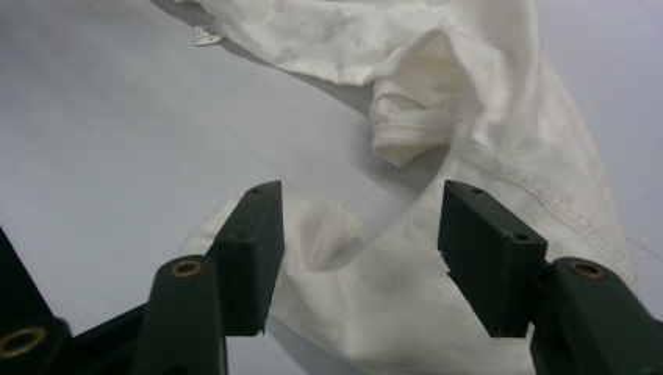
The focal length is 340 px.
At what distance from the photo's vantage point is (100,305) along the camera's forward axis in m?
0.138

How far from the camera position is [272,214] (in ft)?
0.290

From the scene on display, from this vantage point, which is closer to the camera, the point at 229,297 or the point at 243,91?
the point at 229,297

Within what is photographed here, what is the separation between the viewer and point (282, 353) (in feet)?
0.428

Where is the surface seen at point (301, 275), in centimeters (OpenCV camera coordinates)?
(-1.1, 3.3, 12.5)

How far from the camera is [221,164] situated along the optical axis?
0.176 meters

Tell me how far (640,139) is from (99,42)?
1.117 ft

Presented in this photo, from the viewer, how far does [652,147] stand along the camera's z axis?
19.1cm

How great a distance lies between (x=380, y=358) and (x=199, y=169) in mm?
123

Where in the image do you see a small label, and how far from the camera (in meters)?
(205, 36), 0.231 meters

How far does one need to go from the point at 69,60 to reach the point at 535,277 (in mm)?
274

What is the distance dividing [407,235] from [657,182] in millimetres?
147

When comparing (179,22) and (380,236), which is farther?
(179,22)

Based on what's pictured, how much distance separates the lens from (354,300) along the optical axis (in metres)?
0.139

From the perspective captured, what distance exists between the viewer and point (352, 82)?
0.203m

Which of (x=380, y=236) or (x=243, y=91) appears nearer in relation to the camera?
(x=380, y=236)

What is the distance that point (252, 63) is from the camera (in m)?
0.219

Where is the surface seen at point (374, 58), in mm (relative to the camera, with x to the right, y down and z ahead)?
(26, -76, 200)
